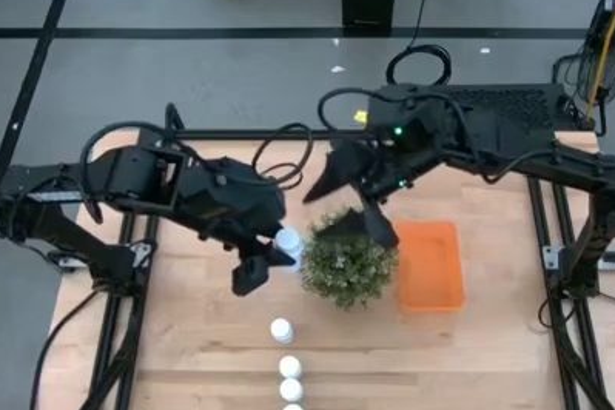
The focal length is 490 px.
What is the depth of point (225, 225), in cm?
62.9
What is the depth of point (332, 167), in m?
0.664
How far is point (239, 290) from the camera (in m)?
0.624
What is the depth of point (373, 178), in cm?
57.5
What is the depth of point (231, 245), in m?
0.665
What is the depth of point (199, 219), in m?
0.608
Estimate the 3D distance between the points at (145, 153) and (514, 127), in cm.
43.8
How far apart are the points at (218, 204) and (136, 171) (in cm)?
10.0
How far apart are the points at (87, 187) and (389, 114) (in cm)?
35.6
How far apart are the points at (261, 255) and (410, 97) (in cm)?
26.8
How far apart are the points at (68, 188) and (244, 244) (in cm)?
22.0
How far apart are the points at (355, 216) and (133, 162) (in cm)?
26.7
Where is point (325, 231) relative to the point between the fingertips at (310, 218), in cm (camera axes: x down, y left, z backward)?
1.8, -2.2, 2.9
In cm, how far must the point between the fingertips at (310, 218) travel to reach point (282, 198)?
5.6
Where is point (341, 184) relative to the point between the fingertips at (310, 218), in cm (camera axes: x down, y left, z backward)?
-4.8, -4.3, -2.1
